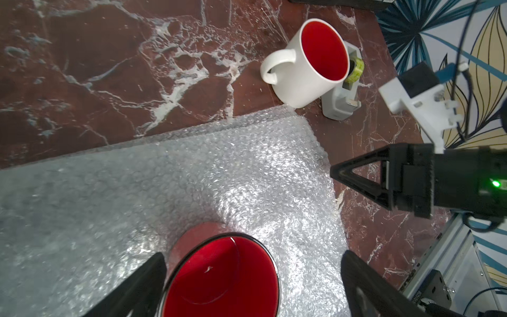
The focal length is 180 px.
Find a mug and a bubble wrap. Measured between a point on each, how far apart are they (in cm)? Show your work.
Mug: at (309, 67), depth ≈ 21.5 cm
Bubble wrap: at (94, 209), depth ≈ 17.3 cm
Difference across the image ≈ 26.9 cm
Depth difference = 21.5 − 17.3 = 4.2 cm
Straight-line distance = √(difference across the image² + depth difference²) = √(26.9² + 4.2²) = 27.2 cm
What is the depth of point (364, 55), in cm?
41.0
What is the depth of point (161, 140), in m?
0.21
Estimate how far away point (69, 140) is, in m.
0.17
